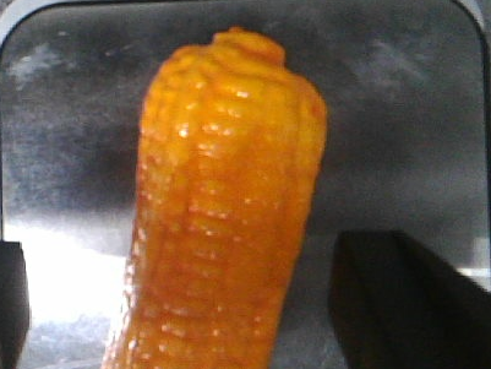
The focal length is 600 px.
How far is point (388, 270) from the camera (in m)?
0.107
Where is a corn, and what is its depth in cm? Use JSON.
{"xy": [233, 130], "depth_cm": 12.6}
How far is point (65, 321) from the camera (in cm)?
17.0
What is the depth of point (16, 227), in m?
0.171
